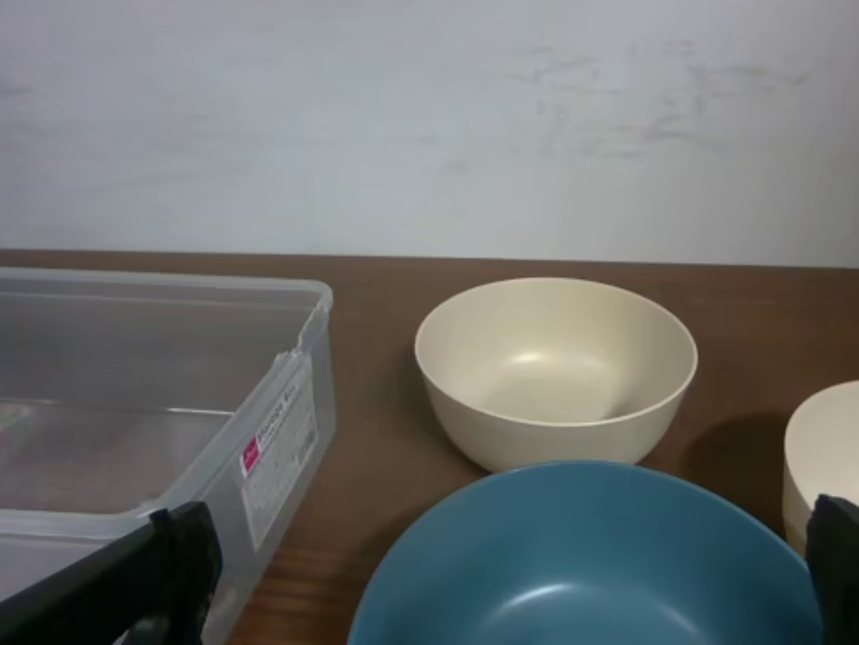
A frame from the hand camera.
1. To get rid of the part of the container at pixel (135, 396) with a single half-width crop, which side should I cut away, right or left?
left
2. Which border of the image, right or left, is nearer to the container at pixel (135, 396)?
left
